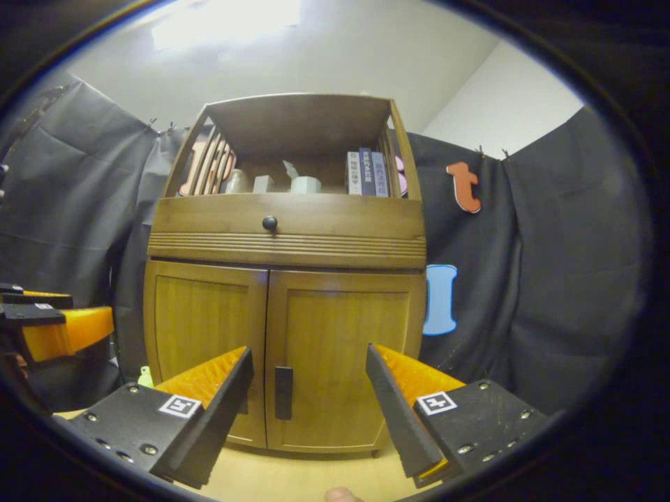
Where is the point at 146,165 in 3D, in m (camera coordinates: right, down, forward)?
(-0.837, -0.461, 0.679)

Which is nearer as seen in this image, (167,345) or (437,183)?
(167,345)

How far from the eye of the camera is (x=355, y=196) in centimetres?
39.2

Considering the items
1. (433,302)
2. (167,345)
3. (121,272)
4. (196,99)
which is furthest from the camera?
(196,99)

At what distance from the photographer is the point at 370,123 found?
26.14 inches

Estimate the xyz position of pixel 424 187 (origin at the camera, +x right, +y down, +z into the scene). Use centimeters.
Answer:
(40.6, -32.0, 90.8)

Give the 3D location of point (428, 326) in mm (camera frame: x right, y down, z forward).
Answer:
(382, 337, 799)

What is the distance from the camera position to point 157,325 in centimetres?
29.1

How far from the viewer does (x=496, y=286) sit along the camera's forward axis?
81.1 cm

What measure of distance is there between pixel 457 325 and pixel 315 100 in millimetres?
1081

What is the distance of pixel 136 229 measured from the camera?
60.0 cm

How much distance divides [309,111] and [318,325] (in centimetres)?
71.2

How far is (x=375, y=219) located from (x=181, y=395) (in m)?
0.38

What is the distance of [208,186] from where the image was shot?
0.69 meters

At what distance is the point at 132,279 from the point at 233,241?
1.808 ft

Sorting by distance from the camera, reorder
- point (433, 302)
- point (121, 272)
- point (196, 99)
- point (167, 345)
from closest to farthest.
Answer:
point (167, 345)
point (121, 272)
point (433, 302)
point (196, 99)

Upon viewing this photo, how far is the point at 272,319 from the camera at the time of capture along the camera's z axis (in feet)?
1.07

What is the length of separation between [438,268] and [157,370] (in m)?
0.97

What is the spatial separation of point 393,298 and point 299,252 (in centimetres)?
17.9

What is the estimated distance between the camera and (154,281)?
1.015ft

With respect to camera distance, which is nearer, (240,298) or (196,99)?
(240,298)

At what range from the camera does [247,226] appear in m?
0.36

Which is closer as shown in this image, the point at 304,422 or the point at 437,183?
the point at 304,422
